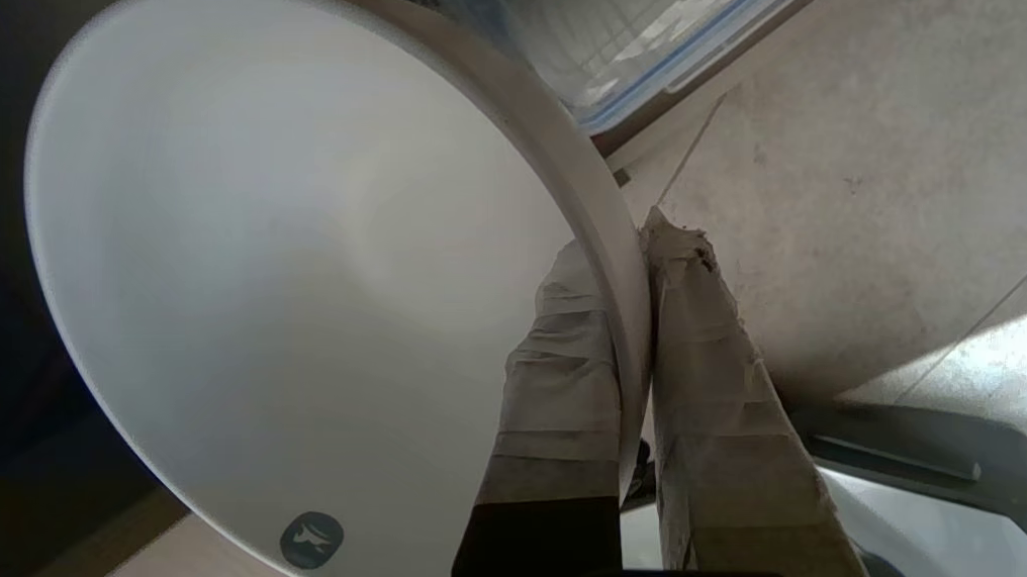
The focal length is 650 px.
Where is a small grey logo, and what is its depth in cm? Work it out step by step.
Location: (314, 532)
Opposite edges: (288, 524), (332, 554)
Size in pixels = √((332 − 288)² + (554 − 524)²) = 53 px
True size ≈ 1.1 cm
Distance from the camera = focal length × true size ÷ size in pixels = 650 × 1.1 ÷ 53 = 13.5 cm
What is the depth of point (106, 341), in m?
0.12
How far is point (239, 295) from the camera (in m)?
0.13
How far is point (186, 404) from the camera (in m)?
0.13
